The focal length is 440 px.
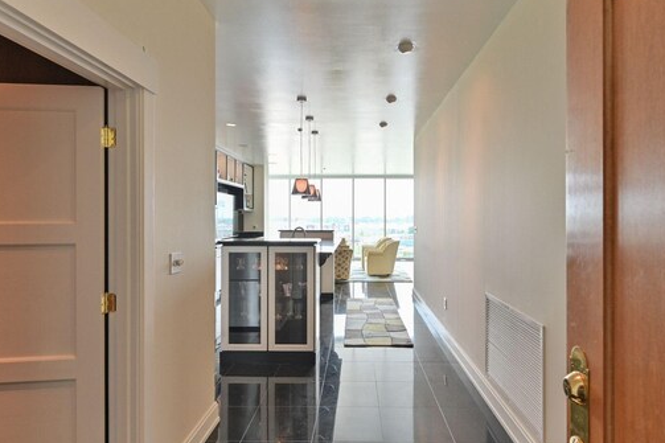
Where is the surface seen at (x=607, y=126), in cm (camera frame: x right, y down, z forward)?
(49, -17, 75)

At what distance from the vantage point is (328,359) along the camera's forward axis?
4393mm

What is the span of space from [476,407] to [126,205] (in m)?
2.75

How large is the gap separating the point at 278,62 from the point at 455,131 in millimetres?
1865

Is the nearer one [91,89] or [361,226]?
[91,89]

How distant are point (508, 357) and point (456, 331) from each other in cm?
147

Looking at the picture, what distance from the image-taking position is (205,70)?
2.81m

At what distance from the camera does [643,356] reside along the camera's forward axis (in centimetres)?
67

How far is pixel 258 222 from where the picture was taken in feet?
38.6

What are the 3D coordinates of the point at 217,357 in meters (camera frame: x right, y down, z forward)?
(-1.13, 1.34, 4.45)

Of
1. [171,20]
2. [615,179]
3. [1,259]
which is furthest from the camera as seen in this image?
[171,20]

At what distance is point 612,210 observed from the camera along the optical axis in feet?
2.43

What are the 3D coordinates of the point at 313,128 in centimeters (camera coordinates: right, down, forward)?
(-27, -142, 664)

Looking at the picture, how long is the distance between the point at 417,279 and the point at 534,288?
4.75 metres

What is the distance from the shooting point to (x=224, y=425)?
3088 mm

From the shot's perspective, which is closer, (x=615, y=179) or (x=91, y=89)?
(x=615, y=179)

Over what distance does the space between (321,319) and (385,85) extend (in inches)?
128

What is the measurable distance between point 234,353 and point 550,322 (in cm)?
314

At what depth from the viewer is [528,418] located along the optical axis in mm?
2500

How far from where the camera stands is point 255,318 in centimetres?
444

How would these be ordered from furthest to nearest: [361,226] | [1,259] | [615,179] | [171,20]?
[361,226] > [171,20] > [1,259] > [615,179]

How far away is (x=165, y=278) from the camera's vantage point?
228 cm

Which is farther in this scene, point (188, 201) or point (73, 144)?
point (188, 201)
